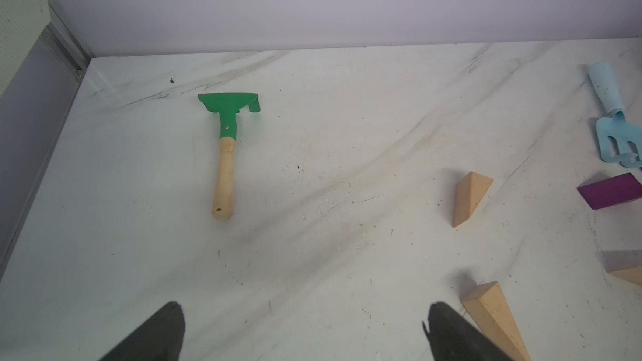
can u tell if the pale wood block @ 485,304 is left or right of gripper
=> Right
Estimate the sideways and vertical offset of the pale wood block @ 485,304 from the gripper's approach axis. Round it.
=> Right 16 centimetres, down 11 centimetres
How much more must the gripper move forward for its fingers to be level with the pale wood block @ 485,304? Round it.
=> 9 centimetres
